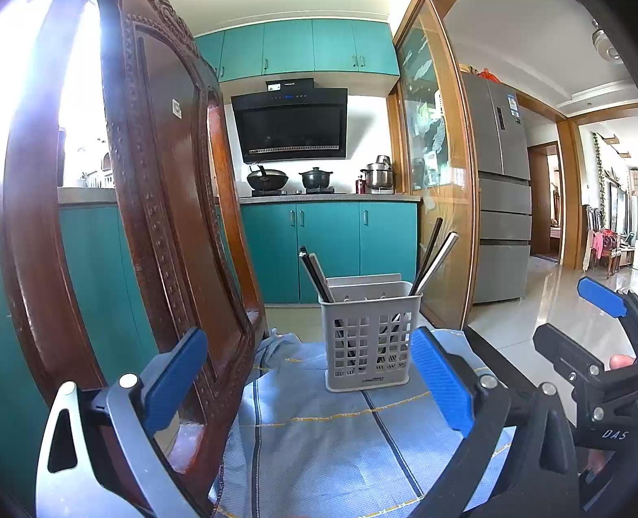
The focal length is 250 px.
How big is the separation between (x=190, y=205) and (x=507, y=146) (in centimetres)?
213.8

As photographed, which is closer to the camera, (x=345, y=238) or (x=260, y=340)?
(x=260, y=340)

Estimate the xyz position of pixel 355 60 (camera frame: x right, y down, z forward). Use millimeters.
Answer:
(303, -1560, 1501)

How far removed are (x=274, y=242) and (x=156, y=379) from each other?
165.6cm

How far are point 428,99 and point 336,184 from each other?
1.084 meters

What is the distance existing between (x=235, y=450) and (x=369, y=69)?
2.200 m

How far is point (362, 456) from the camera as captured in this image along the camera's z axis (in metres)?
0.223

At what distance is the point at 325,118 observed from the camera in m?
1.785

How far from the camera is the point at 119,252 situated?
552mm

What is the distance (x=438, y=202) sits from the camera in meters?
1.383

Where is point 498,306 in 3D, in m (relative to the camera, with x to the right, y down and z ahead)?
(1.419, 0.374, 1.582)

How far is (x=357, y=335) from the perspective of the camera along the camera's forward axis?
335 millimetres

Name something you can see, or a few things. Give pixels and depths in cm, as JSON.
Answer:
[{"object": "blue striped cloth", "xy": [327, 440], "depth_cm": 25.3}, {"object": "grey slotted utensil basket", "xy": [370, 338], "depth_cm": 33.7}]

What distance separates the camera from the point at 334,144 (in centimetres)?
196.8

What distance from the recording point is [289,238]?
1.694 meters

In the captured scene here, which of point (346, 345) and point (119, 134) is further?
point (346, 345)

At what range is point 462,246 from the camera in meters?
1.125

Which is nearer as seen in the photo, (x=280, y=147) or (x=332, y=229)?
(x=332, y=229)
